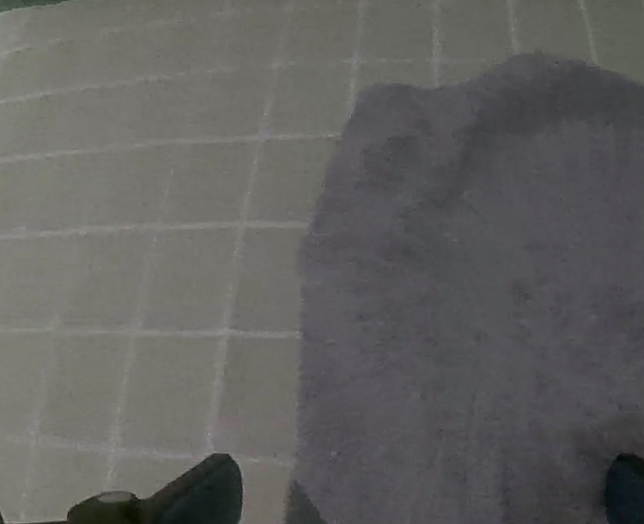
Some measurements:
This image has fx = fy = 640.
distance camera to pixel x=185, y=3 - 340 millimetres
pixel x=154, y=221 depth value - 266 millimetres
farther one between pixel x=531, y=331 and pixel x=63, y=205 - Pixel x=63, y=205
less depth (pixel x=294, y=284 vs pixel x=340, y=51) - Pixel x=294, y=284
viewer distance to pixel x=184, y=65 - 312 millimetres
